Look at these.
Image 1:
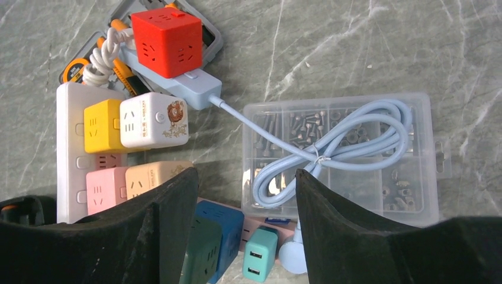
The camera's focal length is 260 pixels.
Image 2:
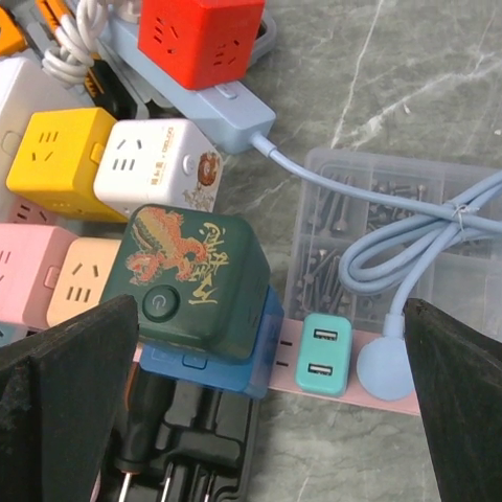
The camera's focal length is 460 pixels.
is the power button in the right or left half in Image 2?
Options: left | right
left
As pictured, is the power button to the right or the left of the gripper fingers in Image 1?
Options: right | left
left
